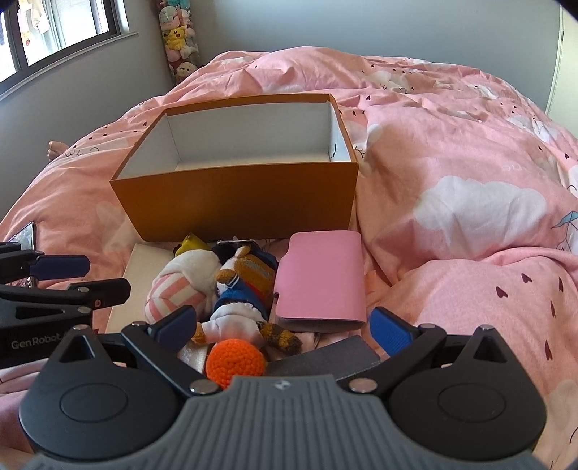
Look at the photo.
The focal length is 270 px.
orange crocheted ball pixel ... (237, 360)
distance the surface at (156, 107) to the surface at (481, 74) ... 55 in
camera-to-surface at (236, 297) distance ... 8 in
